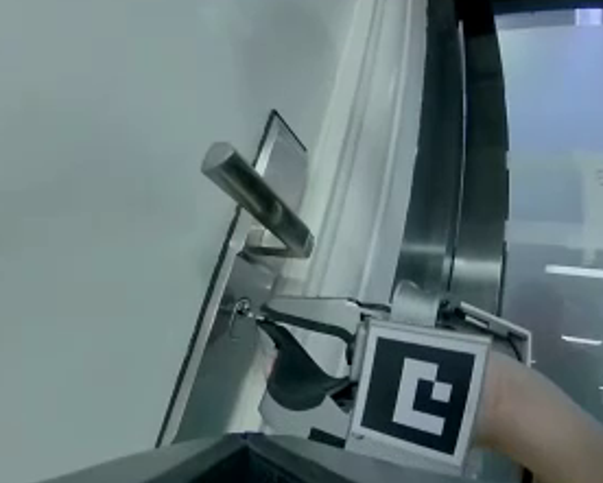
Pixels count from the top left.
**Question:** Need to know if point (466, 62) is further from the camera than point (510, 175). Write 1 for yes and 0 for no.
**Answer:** 1

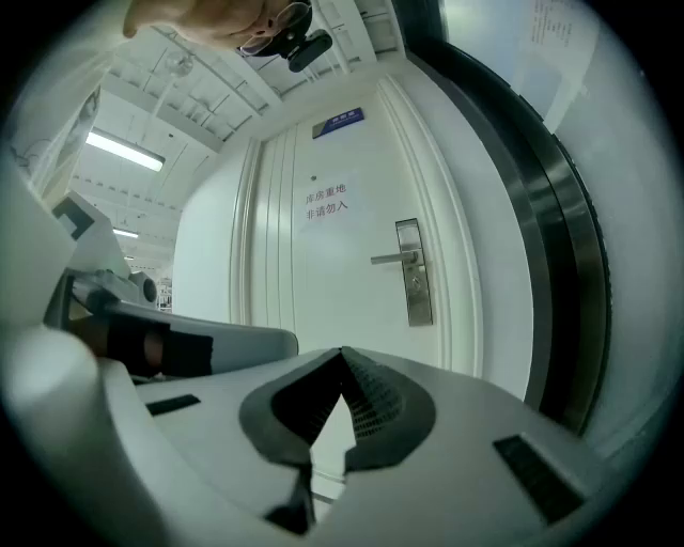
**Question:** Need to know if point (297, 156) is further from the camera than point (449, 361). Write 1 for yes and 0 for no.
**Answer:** 1

